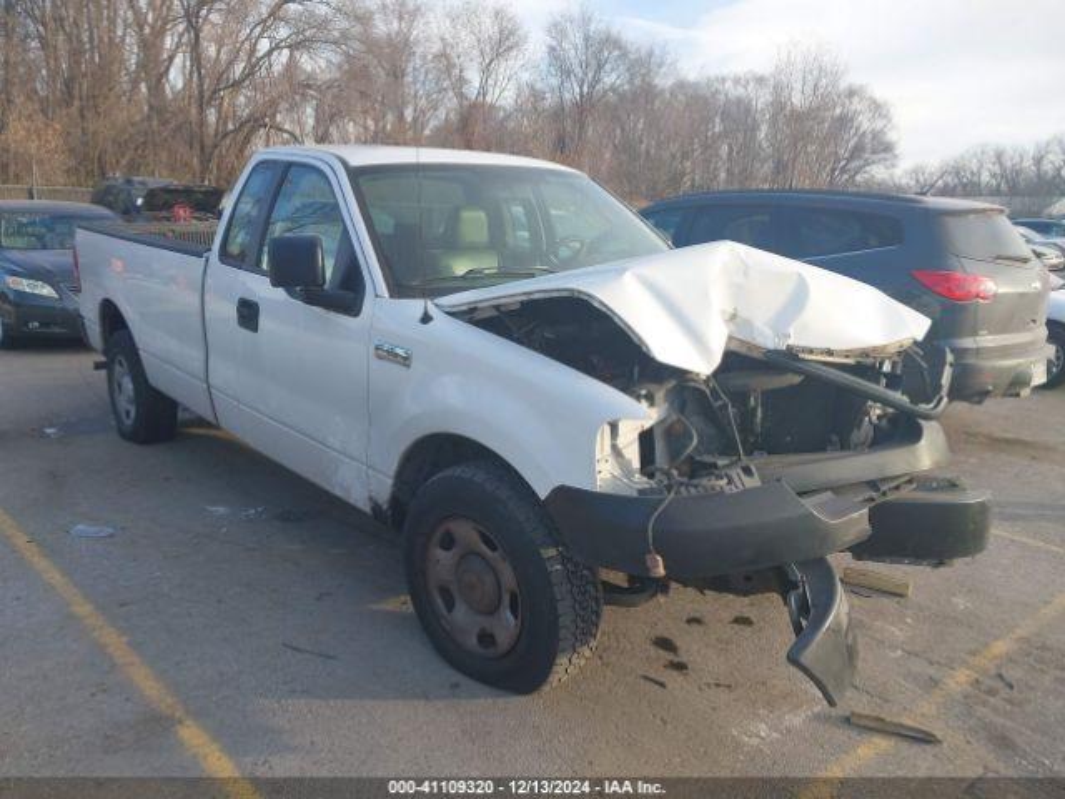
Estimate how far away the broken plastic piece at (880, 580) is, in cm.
444.9
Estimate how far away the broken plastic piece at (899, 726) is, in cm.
338.3
